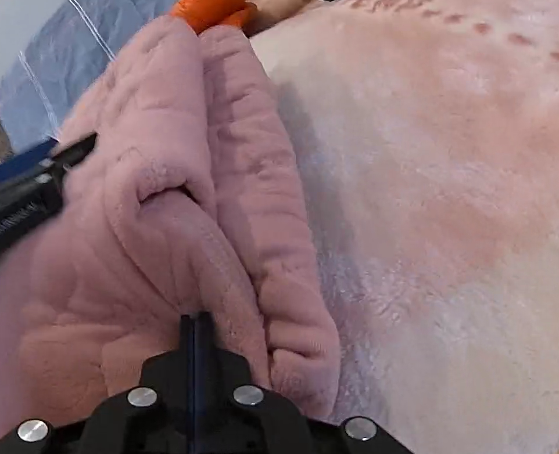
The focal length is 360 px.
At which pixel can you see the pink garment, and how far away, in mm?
(160, 183), 116 mm

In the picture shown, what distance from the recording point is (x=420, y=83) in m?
0.162

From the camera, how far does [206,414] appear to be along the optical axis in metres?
0.073

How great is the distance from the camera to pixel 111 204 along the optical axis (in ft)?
0.359

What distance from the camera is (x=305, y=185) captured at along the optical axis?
0.182 metres

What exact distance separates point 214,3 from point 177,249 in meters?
0.422

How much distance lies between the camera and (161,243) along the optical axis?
109 mm

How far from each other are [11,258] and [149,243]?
0.241 feet

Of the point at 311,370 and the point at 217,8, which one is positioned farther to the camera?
the point at 217,8

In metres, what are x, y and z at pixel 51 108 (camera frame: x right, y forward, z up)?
(-0.776, 1.020, 0.433)

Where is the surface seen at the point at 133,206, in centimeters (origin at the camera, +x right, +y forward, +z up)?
(-4.7, 11.0, 0.7)

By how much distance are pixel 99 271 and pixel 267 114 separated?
0.106 m

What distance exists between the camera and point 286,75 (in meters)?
0.254

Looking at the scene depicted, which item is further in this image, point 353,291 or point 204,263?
point 353,291

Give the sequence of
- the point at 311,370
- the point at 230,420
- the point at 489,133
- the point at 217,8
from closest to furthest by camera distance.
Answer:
the point at 230,420 < the point at 311,370 < the point at 489,133 < the point at 217,8

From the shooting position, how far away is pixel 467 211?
4.84 inches

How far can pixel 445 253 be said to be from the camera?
0.401 feet

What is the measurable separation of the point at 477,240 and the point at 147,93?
0.160m
